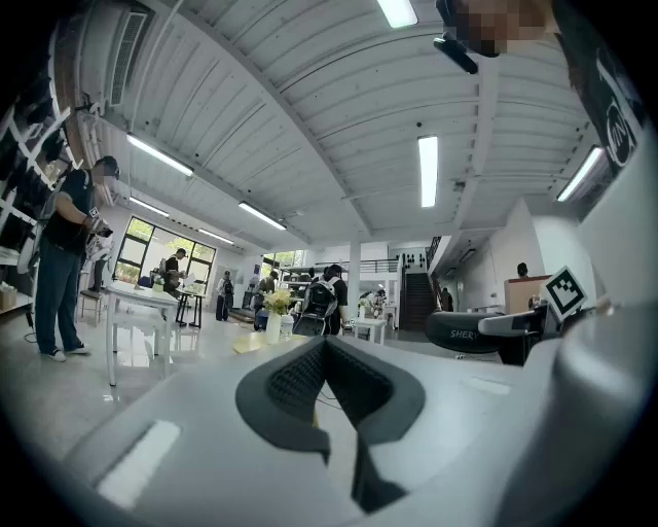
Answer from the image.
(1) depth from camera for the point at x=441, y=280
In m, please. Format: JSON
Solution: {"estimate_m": 5.173}
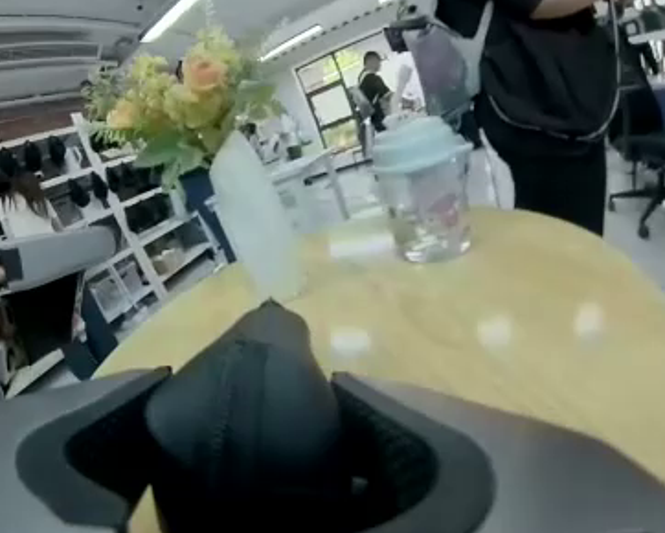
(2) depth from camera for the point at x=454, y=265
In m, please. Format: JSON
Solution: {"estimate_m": 0.313}
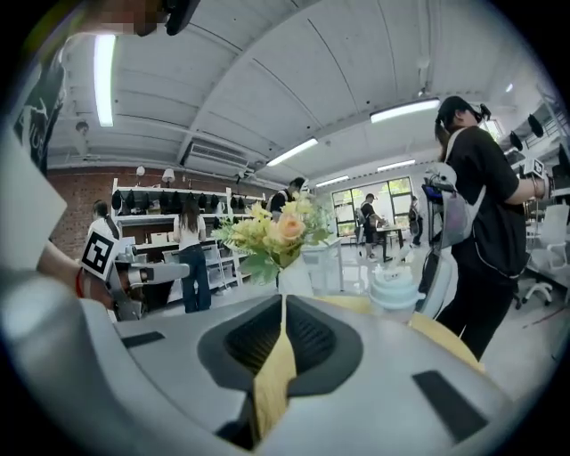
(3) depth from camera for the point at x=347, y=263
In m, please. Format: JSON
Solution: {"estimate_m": 3.227}
